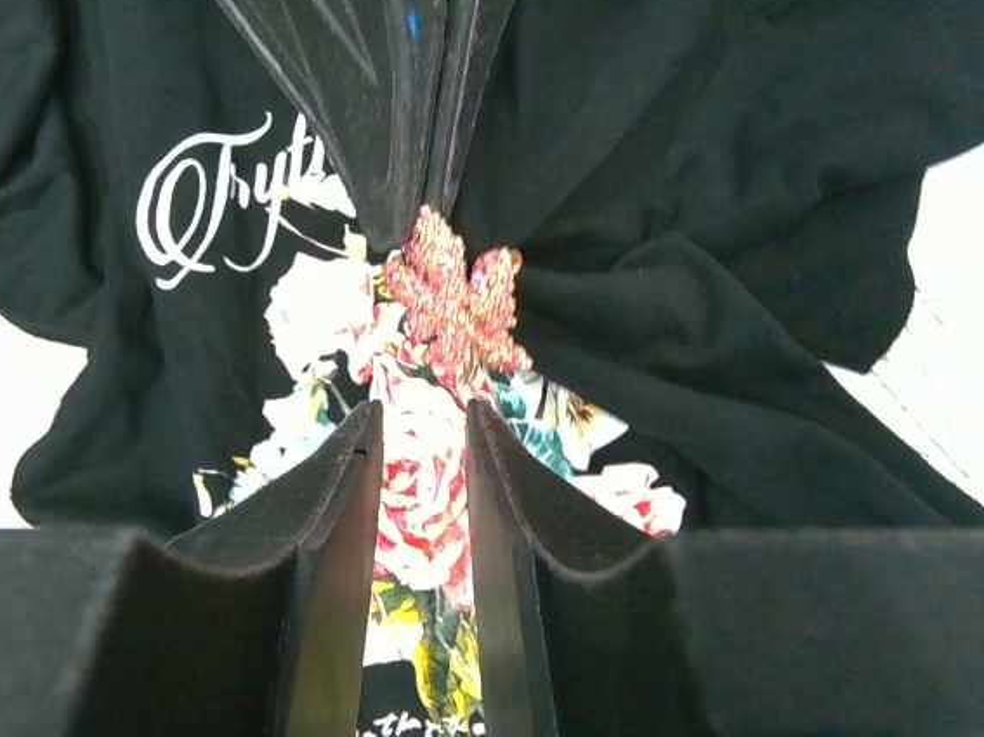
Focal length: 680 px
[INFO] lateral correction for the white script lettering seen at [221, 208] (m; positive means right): -0.086
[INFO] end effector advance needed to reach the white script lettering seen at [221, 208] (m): 0.139
